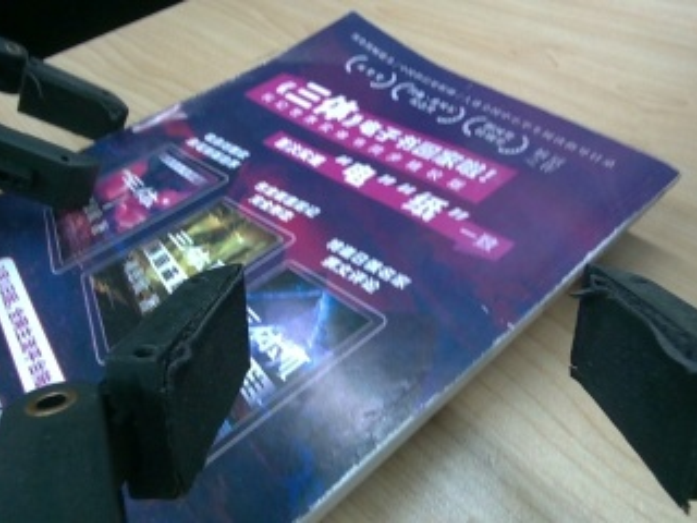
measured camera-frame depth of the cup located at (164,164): not visible
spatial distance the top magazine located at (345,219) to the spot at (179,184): 72 mm
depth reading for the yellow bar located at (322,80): no yellow bar in this image
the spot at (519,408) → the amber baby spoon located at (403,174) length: no amber baby spoon in view
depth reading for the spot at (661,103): 241 mm
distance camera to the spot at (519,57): 287 mm
